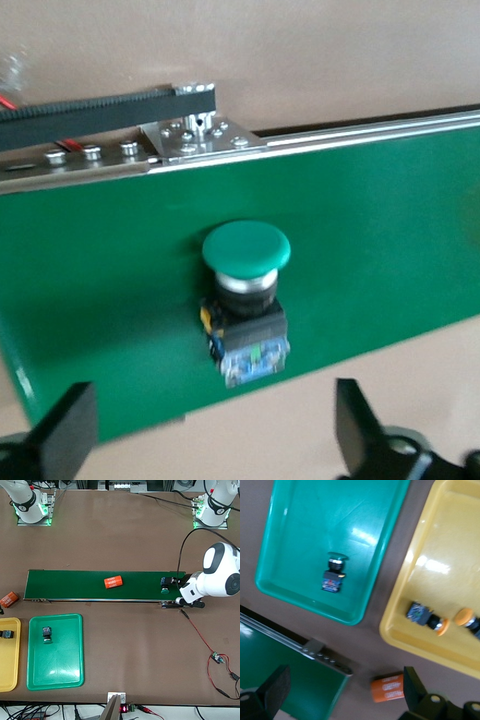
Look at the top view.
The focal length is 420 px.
Project the fingertip-to-conveyor belt at pixel (416,228) vector onto the approach axis: how long is it in mm? Digits only.
=> 87
Determine the axial distance between the fingertips and the green button at pixel (243,298). I need it in mm. Digits only.
=> 35
How far do the fingertips need to slide left or right to match up with the conveyor belt at pixel (416,228) in mm? Digits only. Count right as positive.
=> +110
How far must the end effector travel sideways and vertically to aim directly at the green button at pixel (243,298) in mm? Digits only. Positive means right and up.
=> (+10, +28)
